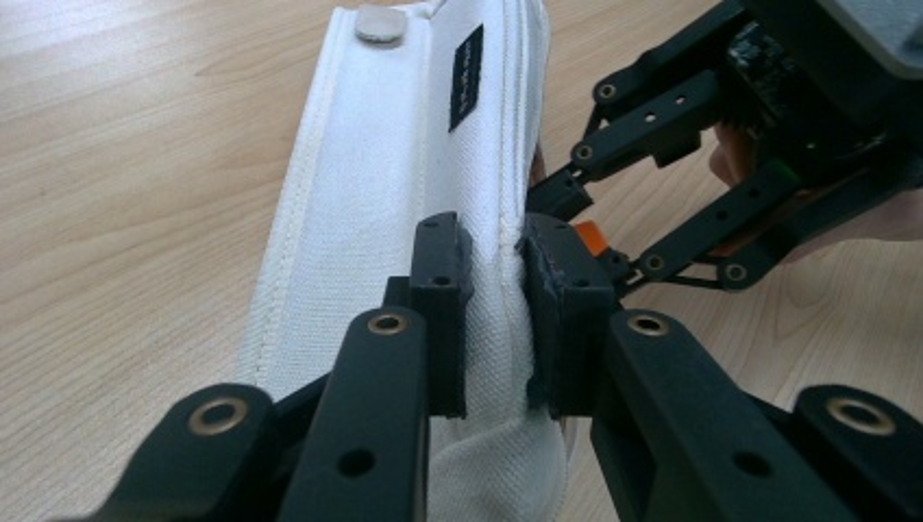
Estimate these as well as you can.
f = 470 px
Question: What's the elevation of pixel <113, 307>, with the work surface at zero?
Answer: 0.0 cm

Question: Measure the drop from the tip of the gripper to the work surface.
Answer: 8.4 cm

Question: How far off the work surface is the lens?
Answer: 17.7 cm

